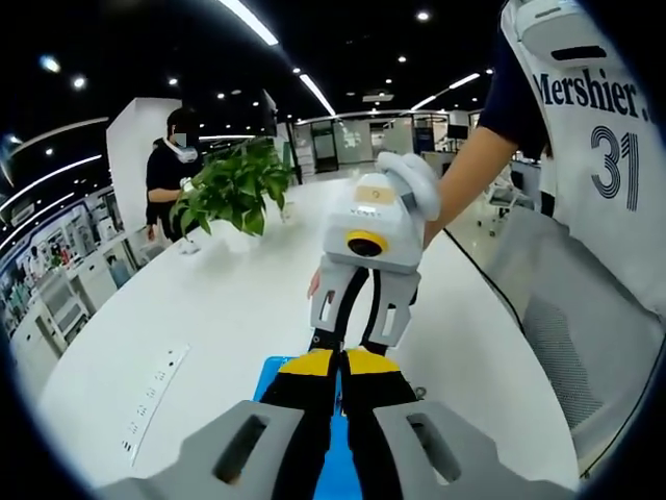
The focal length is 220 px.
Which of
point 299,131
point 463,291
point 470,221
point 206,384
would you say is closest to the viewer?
point 206,384

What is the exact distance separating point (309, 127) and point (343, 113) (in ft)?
3.381

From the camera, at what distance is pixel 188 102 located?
2549 millimetres

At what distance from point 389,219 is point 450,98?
20.702ft

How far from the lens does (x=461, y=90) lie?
137.37 inches

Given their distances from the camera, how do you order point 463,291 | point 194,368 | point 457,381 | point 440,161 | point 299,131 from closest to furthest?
point 457,381, point 194,368, point 463,291, point 440,161, point 299,131

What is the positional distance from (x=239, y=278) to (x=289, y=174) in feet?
1.132

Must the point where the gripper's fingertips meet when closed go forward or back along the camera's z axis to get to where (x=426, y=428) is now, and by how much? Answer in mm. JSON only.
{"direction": "back", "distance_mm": 72}

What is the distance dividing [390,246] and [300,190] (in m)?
1.516

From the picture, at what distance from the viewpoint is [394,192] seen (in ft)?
0.464

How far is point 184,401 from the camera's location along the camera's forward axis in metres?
0.210

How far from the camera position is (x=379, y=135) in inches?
209.27

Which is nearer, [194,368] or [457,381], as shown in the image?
[457,381]

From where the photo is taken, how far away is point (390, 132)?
5260 millimetres

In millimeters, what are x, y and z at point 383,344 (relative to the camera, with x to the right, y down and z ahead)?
(38, 74, 160)

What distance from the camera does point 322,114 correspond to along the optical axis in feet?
16.969

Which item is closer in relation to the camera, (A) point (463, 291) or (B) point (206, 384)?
(B) point (206, 384)

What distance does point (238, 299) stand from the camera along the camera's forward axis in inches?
17.46

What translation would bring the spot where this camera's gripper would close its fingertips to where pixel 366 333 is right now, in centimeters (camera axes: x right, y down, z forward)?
(2.2, 0.9, 5.2)

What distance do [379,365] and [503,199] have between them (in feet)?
8.440

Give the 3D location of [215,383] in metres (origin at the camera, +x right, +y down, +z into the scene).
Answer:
(-0.180, 0.199, 0.249)

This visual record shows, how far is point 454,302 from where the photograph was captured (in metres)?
0.342

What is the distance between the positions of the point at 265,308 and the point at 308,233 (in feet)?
1.218

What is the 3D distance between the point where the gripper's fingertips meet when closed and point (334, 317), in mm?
61

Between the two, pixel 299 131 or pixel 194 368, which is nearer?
pixel 194 368

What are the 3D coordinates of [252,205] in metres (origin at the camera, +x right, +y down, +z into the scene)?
(-0.233, -0.127, 0.573)

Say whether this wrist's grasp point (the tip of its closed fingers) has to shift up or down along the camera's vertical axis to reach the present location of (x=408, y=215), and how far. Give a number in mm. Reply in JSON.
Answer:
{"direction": "up", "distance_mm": 82}
